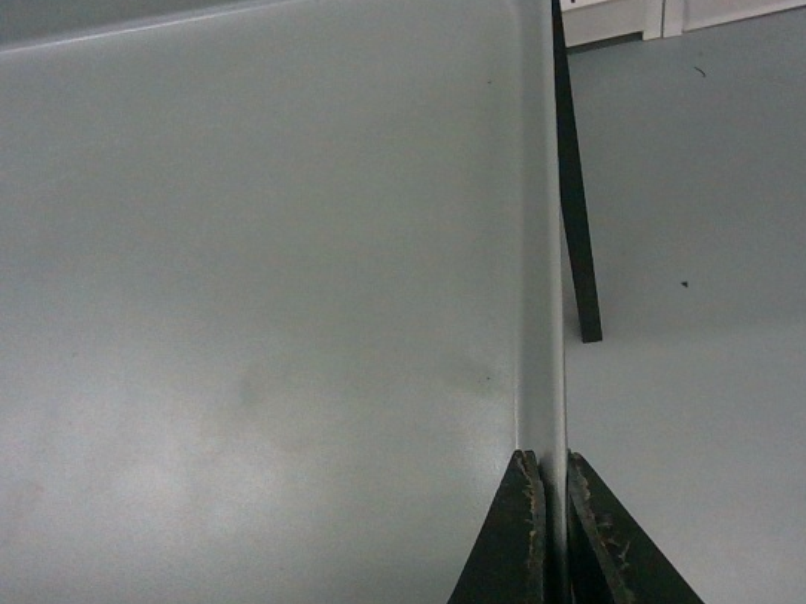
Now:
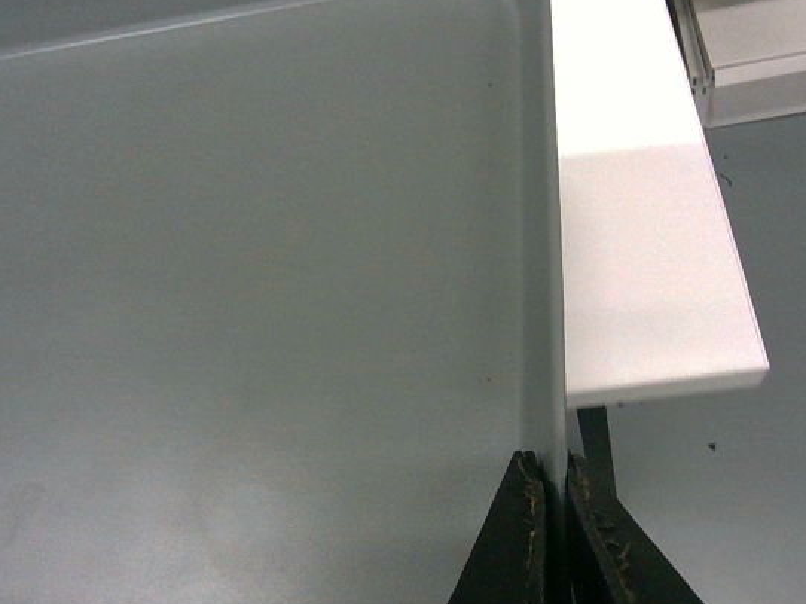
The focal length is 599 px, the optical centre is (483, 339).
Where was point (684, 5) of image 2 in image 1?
out of view
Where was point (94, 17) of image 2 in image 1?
out of view
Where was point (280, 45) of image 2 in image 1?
out of view
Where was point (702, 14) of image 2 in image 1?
out of view
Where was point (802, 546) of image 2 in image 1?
[757, 356]
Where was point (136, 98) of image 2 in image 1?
out of view
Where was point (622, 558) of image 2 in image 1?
on the gripper
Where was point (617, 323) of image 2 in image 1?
out of view
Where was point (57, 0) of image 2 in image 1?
out of view
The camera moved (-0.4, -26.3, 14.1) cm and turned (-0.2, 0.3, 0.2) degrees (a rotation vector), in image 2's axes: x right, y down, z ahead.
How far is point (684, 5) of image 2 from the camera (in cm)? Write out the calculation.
Same point in image 1: out of view, so can't triangulate
Depth by eye ≈ 104.6 cm
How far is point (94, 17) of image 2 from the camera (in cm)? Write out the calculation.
Same point in image 1: out of view, so can't triangulate
Depth by eye ≈ 18.8 cm
